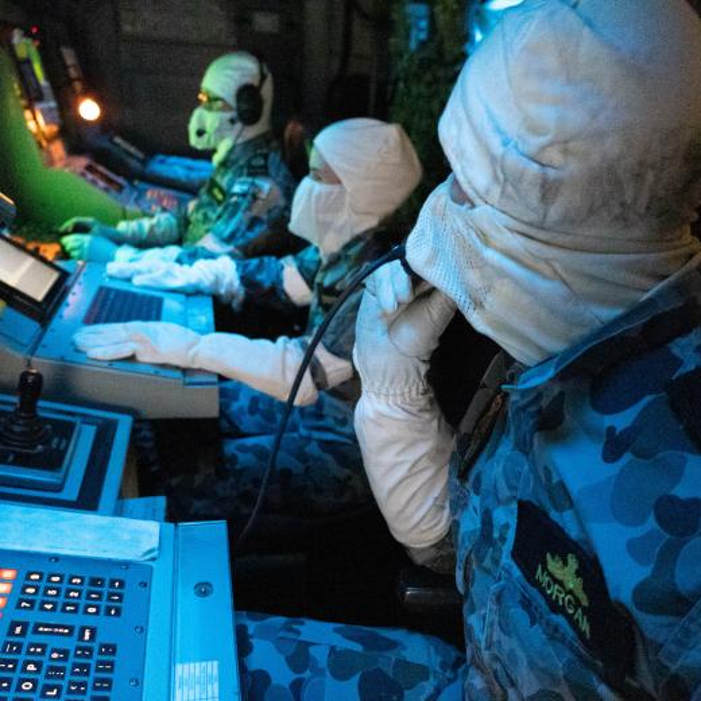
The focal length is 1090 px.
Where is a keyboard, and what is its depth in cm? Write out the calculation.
Position in the image: (123, 306)
Opposite edges: (88, 309), (162, 305)
Span in the image = √((162 − 88)² + (309 − 305)²) = 74 px
Physical span ≈ 14.3 cm
Distance from the camera = focal length × physical span / span in the image = 1090 × 14.3 / 74 = 210.6 cm
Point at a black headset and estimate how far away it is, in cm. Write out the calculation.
Position in the image: (251, 97)
Opposite edges: (244, 126), (259, 57)
Span in the image = √((259 − 244)² + (126 − 57)²) = 71 px
Physical span ≈ 17.8 cm
Distance from the camera = focal length × physical span / span in the image = 1090 × 17.8 / 71 = 273.3 cm
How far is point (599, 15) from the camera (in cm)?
138.1
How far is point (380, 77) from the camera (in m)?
3.010
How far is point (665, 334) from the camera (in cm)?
136.8
